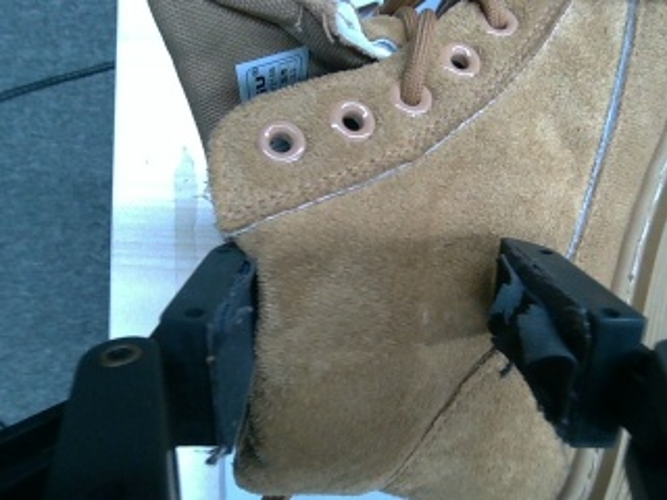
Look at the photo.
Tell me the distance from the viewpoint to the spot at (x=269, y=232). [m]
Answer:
0.087
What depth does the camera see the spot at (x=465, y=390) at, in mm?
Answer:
108
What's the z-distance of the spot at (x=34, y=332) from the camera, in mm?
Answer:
731
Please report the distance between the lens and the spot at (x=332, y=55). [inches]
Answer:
4.1
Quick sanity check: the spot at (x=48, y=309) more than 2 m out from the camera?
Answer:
no
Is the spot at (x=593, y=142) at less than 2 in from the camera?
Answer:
no
